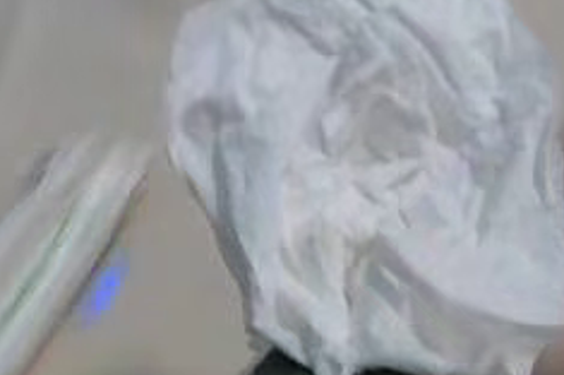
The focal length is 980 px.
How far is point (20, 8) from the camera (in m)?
0.377
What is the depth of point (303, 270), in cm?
10.5
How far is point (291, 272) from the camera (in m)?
0.104
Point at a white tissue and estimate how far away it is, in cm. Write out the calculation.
Location: (366, 140)
Endpoints: (205, 204), (563, 166)
Span in the image = √((563 − 205)² + (204 − 166)²) = 360 px
Actual span ≈ 4.2 cm
Depth = focal length × actual span / span in the image = 980 × 4.2 / 360 = 11.4 cm
